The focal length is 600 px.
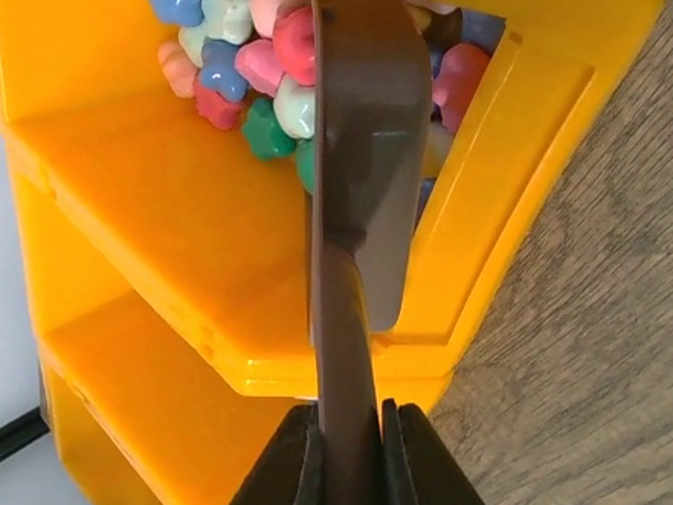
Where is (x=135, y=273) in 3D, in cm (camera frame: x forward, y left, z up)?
(19.0, 6.4, -0.7)

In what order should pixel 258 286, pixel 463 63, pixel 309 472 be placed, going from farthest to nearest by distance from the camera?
pixel 258 286 > pixel 463 63 > pixel 309 472

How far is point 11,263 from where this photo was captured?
54.3 centimetres

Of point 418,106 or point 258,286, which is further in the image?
point 258,286

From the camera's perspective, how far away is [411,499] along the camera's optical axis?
0.065 metres

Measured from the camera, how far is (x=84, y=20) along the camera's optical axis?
0.703ft

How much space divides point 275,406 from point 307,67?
0.583ft

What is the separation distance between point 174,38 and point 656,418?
0.225 metres

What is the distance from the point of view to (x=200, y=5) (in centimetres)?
21.0

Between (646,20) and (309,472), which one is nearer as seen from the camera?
(309,472)

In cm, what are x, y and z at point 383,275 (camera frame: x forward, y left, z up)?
(13.1, -1.0, -0.5)

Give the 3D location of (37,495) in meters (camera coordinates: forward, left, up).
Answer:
(0.729, 0.360, -0.292)

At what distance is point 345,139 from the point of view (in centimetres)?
11.1

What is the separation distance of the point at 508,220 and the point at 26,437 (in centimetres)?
77.8

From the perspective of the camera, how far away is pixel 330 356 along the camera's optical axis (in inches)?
3.70

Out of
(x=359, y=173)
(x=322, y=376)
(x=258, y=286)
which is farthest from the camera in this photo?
(x=258, y=286)

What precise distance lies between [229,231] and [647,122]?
0.129 meters

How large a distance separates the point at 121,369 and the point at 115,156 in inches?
4.75

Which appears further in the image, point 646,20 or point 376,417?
point 646,20

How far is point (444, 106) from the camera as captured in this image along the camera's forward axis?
0.161 metres

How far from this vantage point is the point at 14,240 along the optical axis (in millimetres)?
525

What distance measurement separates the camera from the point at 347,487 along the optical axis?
0.077 meters

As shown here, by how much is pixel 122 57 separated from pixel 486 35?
0.488 ft
